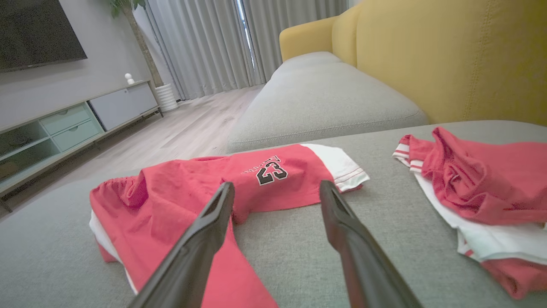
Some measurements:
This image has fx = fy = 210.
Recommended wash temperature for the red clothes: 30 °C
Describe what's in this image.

A gripper's two dark fingers point at red and white clothes lying on a grey and yellow sofa, with a TV, a low cabinet, a plant and grey curtains in the background.

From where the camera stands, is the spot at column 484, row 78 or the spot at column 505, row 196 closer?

The spot at column 505, row 196

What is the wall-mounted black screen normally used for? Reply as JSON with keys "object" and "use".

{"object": "TV", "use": "watching shows and videos"}

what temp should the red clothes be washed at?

The red clothes should be washed at 30 °C.

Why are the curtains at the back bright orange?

They're grey, not orange.

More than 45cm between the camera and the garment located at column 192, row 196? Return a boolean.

False

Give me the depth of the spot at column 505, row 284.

12.8cm

